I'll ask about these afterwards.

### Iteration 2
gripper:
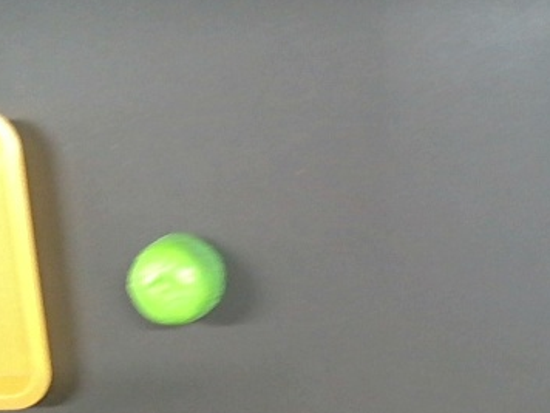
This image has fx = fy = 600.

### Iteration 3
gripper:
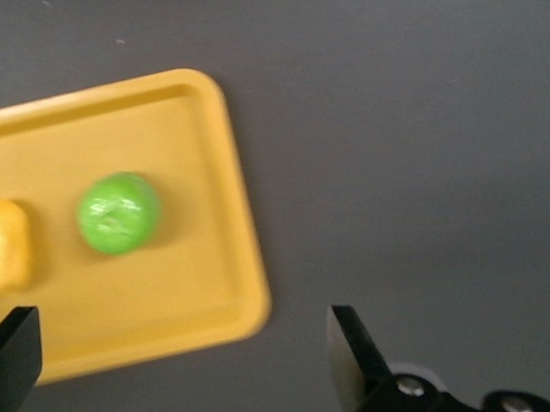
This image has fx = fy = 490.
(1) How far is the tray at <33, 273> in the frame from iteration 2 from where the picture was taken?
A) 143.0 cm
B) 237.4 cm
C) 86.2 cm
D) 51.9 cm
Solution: D) 51.9 cm
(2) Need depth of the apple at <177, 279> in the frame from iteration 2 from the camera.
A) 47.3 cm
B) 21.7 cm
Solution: A) 47.3 cm
